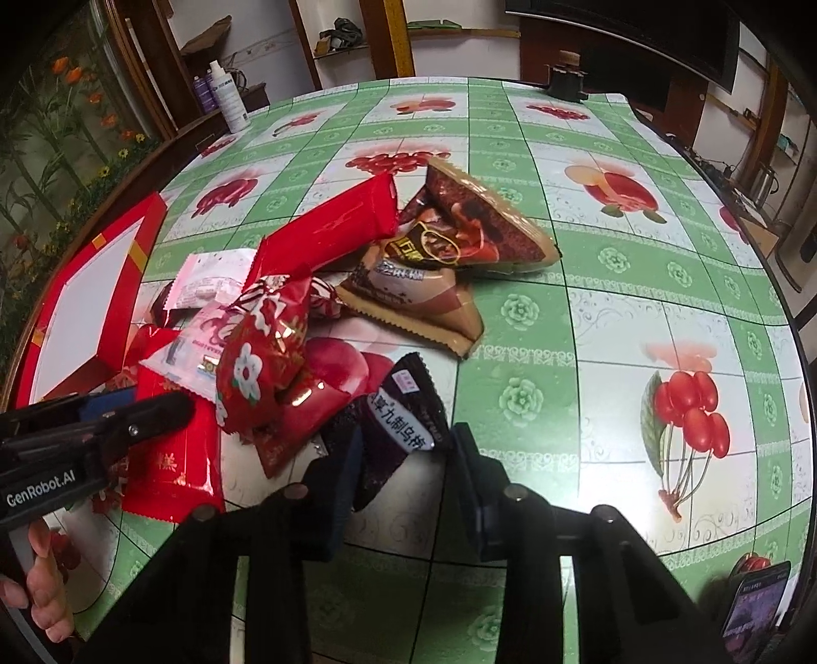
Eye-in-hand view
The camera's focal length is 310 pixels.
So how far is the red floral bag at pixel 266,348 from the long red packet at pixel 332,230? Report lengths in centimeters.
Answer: 8.6 cm
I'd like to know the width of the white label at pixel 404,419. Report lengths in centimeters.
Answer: 1.1 cm
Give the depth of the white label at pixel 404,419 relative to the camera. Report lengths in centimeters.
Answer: 10.7 cm
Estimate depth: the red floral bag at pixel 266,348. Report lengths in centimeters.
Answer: 10.0 cm
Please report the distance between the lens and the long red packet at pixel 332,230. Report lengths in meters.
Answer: 0.158 m
